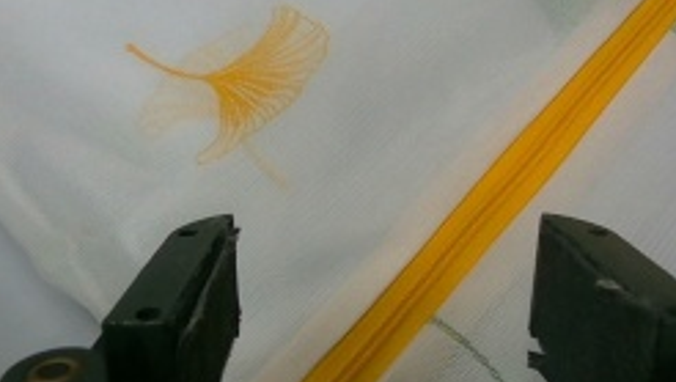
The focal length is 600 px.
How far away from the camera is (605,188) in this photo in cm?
14.5

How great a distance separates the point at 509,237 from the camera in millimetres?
142

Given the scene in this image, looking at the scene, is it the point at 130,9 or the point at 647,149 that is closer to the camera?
the point at 647,149

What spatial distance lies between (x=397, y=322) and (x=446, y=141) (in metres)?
0.049

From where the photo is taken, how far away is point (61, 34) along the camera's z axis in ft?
0.601

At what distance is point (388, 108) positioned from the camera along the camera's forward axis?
16.0 cm

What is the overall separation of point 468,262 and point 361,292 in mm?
26

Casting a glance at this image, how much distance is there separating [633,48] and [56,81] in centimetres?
16.3

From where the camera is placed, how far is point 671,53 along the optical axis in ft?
0.528

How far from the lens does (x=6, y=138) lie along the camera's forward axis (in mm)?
167

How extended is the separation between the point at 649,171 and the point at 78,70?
0.159m

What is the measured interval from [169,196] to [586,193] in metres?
0.105

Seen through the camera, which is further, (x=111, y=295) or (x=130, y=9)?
(x=130, y=9)

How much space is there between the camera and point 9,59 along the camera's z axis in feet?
0.593

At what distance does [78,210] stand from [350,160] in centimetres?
7.1

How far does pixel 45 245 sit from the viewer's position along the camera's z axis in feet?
0.490

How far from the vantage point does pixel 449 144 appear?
15.4cm

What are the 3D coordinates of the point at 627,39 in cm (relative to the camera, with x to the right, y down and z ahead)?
(8.0, -4.1, 16.5)

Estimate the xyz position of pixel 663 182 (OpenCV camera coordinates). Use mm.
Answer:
(79, -2, 144)

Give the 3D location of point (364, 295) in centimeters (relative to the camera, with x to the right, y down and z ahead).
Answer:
(0.6, 2.4, 13.7)
